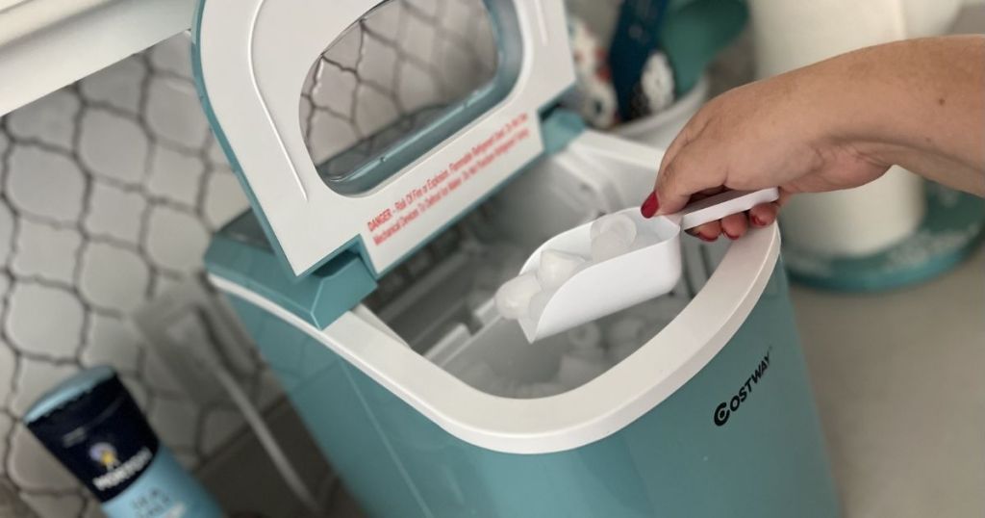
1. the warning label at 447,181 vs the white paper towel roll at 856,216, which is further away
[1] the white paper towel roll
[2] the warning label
1
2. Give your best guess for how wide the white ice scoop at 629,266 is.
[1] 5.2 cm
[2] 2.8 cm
1
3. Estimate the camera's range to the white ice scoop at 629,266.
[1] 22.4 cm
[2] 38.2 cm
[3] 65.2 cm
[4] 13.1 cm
3
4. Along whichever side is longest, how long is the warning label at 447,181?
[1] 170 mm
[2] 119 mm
2
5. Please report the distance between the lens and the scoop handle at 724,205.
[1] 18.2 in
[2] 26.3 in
2
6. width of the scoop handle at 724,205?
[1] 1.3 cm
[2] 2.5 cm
1
